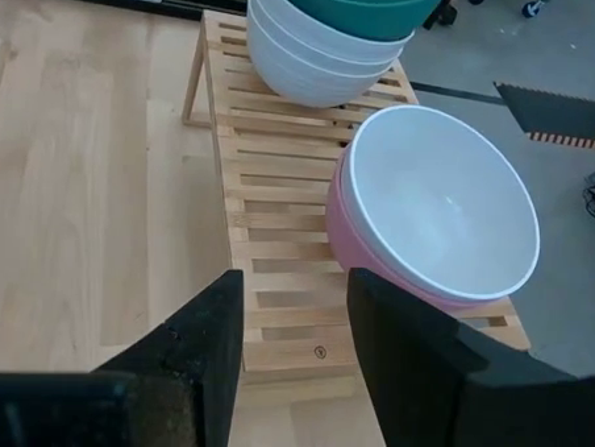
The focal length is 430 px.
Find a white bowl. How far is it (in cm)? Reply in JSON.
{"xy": [437, 198], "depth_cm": 34.1}
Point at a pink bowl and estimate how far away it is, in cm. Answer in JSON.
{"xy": [352, 253], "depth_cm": 28.6}
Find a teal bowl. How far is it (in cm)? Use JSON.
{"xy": [375, 5], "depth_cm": 31.0}
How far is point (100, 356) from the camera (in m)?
0.410
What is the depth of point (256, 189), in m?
0.362
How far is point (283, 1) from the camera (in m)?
0.323
